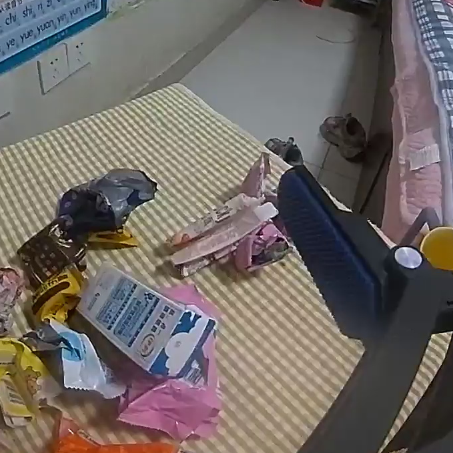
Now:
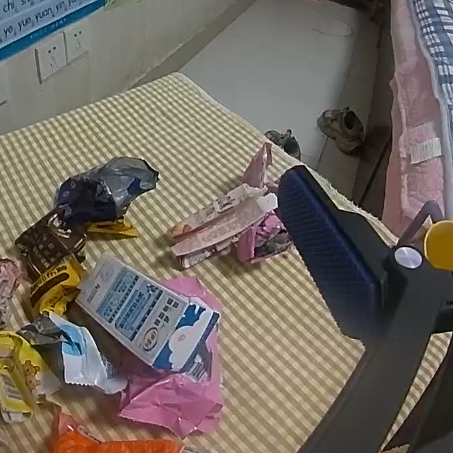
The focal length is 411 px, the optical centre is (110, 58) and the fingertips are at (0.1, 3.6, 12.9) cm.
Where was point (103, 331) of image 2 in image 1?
[102, 338]
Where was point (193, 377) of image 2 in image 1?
[190, 382]
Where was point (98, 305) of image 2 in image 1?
[98, 312]
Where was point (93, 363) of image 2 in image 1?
[92, 368]
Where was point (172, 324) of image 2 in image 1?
[169, 331]
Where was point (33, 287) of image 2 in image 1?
[35, 296]
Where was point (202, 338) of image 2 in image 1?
[198, 344]
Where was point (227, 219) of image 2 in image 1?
[225, 228]
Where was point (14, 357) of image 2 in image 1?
[16, 363]
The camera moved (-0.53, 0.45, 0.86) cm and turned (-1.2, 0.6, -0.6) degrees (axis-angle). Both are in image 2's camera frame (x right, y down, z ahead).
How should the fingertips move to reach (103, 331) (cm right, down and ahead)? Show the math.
Same point in image 1: (102, 338)
Lens distortion: too large to triangulate
Depth by eye ≈ 28.2 cm
Right of the camera ≈ -0.6 cm
Down from the camera ≈ 22.4 cm
Offset = (right, down, depth) - fingertips = (-0.6, 22.4, 28.2) - (0.1, 3.6, 12.9) = (-0.7, 18.8, 15.3) cm
Is that point where the fingertips would close? no
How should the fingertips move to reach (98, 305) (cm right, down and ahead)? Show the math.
Same point in image 1: (98, 312)
Lens distortion: too large to triangulate
Depth by eye ≈ 27.4 cm
Right of the camera ≈ -1.0 cm
Down from the camera ≈ 18.9 cm
Offset = (right, down, depth) - fingertips = (-1.0, 18.9, 27.4) - (0.1, 3.6, 12.9) = (-1.1, 15.3, 14.5) cm
Is that point where the fingertips would close? no
